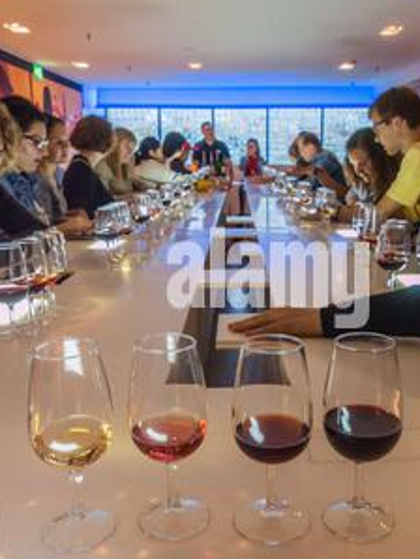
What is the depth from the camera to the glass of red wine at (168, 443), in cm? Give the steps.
Opposite edges: (165, 331), (169, 540)
Real span across the view ≈ 24.5 cm
Apparent span = √((169 − 165)² + (540 − 331)²) = 209 px
Focal length ≈ 620 px
Depth = focal length × real span / apparent span = 620 × 24.5 / 209 = 72.7 cm
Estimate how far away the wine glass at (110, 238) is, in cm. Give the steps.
Opposite edges: (103, 205), (113, 265)
Real span across the view ≈ 23.4 cm
Apparent span = √((113 − 103)² + (265 − 205)²) = 61 px
Depth = focal length × real span / apparent span = 620 × 23.4 / 61 = 237.8 cm
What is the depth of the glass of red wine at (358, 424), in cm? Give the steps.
Opposite edges: (362, 333), (362, 541)
Real span across the view ≈ 24.1 cm
Apparent span = 541 − 333 = 208 px
Depth = focal length × real span / apparent span = 620 × 24.1 / 208 = 71.8 cm
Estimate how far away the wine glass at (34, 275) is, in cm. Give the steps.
Opposite edges: (27, 236), (41, 330)
Real span across the view ≈ 22.3 cm
Apparent span = √((41 − 27)² + (330 − 236)²) = 95 px
Depth = focal length × real span / apparent span = 620 × 22.3 / 95 = 145.5 cm
